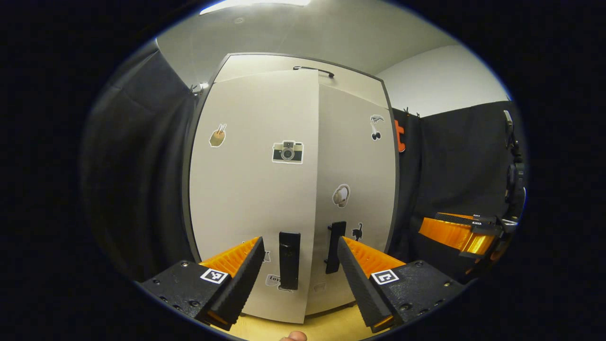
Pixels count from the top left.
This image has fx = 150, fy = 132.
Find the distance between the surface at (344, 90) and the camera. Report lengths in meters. The surface at (344, 90) sits about 0.356 m away.
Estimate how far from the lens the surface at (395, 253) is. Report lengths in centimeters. Somewhere near 78.9 cm.
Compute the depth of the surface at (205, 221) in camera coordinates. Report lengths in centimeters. Somewhere near 21.0 cm.
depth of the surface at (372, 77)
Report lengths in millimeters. I'd say 395 mm.
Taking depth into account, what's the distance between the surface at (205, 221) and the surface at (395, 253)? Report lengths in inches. It comes to 45.6 in.
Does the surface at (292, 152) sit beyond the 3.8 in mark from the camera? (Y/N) Y
